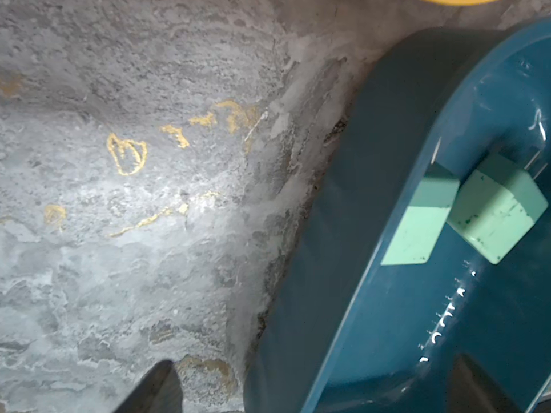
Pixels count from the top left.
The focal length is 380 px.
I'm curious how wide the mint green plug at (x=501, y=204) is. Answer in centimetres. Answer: 4.5
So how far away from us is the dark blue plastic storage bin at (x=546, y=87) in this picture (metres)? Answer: 0.197
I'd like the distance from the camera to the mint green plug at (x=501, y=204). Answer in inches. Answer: 7.7
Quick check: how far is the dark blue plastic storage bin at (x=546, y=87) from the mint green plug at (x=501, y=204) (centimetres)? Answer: 6.1
